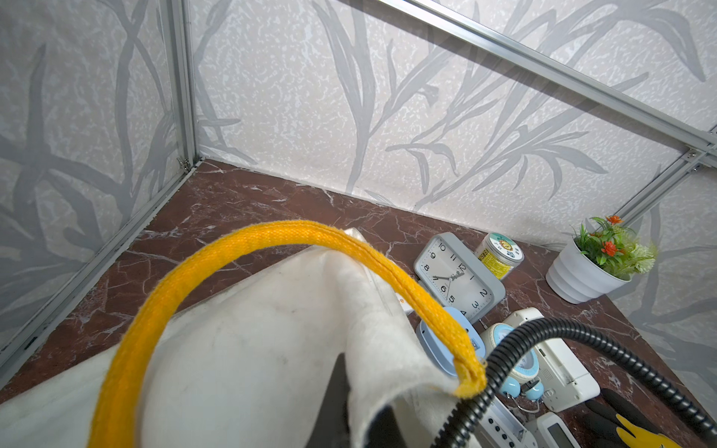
<question>Depth of the point at (234,83) from the viewer in millimeters? A rough figure will do. Tell me briefly.</question>
<answer>About 522 millimetres from the camera.</answer>
<question>distance the point at (505,370) and the point at (321,171)
I need it in millimeters. A rough figure will do. Tell me briefly.</question>
<answer>The distance is about 609 millimetres.</answer>
<question>From this vantage point, how far off is the point at (247,192) in millimeters? A rough figure will do. Tell me briefly.</question>
<answer>Roughly 537 millimetres from the viewpoint.</answer>
<question>The point at (557,87) from the point at (484,335), distance in millimeters? A rough figure will do. Tell me briefly.</question>
<answer>Close to 532 millimetres.</answer>
<question>Which is nearer to us in this shot, the point at (484,335) or the point at (557,87)? Tell me briefly.</question>
<answer>The point at (484,335) is nearer.</answer>
<question>From the camera's point of view, is the point at (505,370) more than 40 millimetres away?</question>
<answer>Yes</answer>
<question>What depth does the camera see the point at (321,171) at in millimeters? A rough figure will do. Tell me briefly.</question>
<answer>Somewhere near 651 millimetres.</answer>
